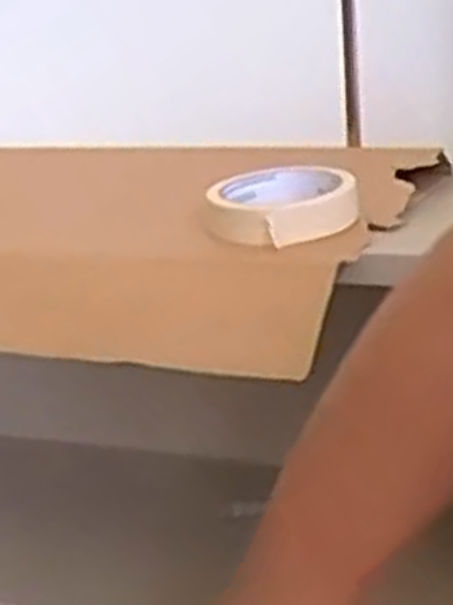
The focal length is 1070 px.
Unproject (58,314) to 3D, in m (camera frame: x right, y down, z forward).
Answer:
(-0.094, 0.006, 0.611)

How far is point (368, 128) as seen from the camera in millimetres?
951

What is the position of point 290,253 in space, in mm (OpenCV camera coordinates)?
(39, -30, 655)

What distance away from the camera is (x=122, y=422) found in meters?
1.06

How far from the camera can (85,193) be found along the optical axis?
92.2cm

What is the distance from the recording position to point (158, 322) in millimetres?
605

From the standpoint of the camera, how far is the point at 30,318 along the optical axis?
0.61 meters

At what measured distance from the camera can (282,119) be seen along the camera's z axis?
4.910 feet

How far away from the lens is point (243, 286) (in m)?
0.63

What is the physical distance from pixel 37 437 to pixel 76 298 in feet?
1.94

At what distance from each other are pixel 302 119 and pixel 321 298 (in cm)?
94.9

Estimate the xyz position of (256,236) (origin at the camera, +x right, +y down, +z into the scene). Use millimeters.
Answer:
(19, -41, 662)

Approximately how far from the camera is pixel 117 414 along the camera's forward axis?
105.4 cm

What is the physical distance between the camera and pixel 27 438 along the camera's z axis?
3.824ft

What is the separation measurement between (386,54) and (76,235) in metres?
0.31

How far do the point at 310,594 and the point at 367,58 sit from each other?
0.55 metres
